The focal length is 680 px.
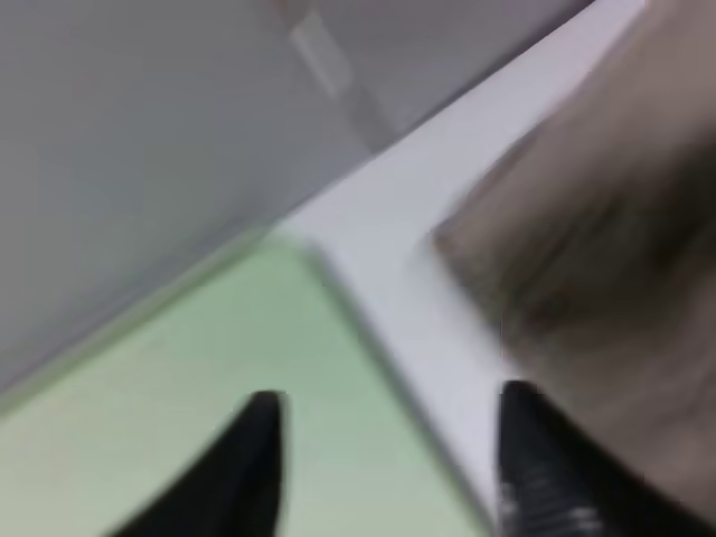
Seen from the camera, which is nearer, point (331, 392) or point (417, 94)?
point (331, 392)

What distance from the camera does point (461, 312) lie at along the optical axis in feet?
0.960

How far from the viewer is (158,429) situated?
31.5 cm

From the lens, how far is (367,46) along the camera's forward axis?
329mm

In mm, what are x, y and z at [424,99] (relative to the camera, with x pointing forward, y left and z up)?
(362, -36, 88)

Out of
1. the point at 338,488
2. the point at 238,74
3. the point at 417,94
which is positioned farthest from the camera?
the point at 417,94

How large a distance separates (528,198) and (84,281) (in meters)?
0.227

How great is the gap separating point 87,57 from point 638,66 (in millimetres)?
247

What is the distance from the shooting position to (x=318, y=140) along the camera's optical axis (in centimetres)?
35.0

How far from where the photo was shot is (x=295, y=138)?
1.128 feet

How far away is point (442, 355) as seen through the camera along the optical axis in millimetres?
285

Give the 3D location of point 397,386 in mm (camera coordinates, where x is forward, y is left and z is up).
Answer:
(283, -17, -51)

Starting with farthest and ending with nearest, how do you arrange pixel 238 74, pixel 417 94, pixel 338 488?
pixel 417 94, pixel 238 74, pixel 338 488

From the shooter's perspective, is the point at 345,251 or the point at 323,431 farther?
the point at 345,251

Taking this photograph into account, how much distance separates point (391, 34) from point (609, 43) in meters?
0.110

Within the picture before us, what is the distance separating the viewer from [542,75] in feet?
1.145

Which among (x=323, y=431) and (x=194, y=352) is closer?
(x=323, y=431)

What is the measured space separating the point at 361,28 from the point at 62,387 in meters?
0.236

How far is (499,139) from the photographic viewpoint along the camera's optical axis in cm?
33.6

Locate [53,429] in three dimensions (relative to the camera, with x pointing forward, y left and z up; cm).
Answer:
(34.2, 15.1, -8.2)

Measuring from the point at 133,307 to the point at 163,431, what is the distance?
0.082 metres

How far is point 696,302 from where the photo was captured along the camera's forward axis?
0.261 meters

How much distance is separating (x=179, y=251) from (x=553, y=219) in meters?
0.191
